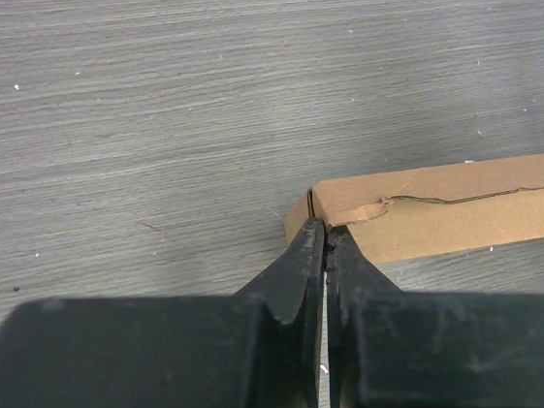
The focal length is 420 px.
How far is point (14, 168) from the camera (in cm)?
25.6
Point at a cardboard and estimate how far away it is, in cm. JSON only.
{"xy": [432, 210], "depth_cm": 15.5}
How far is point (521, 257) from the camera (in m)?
0.304
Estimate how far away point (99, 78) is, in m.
0.273
